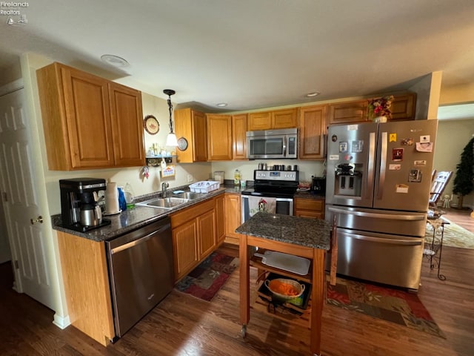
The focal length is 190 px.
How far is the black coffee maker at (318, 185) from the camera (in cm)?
292.4
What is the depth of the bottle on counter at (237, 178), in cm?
371.5
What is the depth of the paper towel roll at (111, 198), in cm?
189.0
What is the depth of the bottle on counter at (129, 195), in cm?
224.8
